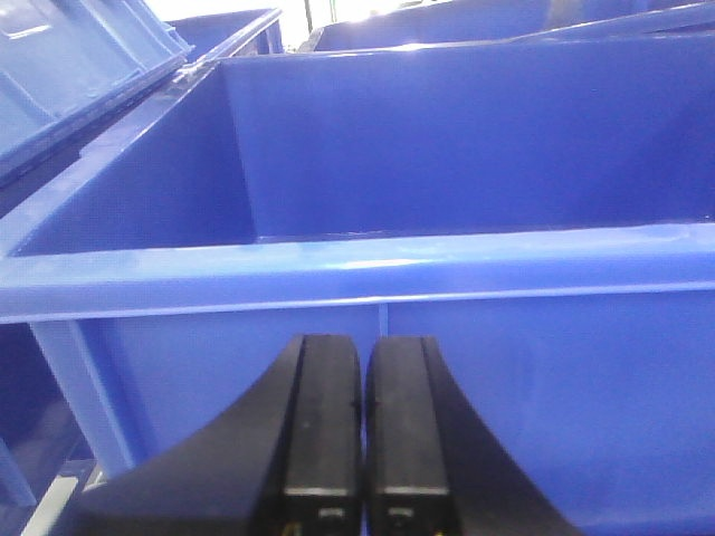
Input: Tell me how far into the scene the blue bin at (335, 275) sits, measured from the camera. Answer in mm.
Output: Somewhere near 169 millimetres.
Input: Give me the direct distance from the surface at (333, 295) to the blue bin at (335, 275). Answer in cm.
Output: Around 0.7 centimetres, point to point.
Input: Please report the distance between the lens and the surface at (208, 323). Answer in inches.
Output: Roughly 7.5 inches from the viewpoint.
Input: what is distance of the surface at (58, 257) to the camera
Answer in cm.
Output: The camera is 19.1 centimetres from the surface at (58, 257).
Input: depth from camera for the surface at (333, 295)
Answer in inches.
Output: Estimated at 6.7 inches.
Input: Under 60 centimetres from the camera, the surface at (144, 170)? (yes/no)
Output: Yes.
